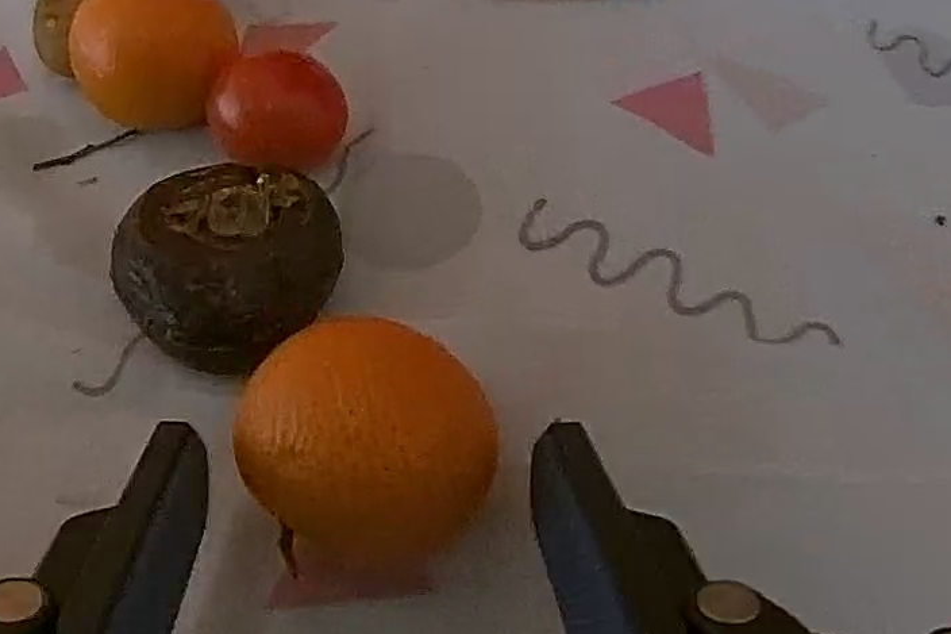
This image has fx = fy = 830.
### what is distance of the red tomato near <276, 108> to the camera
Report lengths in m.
0.173 metres.

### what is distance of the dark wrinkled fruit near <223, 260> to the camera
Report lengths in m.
0.145 metres.

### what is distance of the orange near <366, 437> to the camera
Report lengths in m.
0.109 metres.

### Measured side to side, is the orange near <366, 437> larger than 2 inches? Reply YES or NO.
NO.

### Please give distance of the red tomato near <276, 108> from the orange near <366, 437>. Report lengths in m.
0.085 metres.

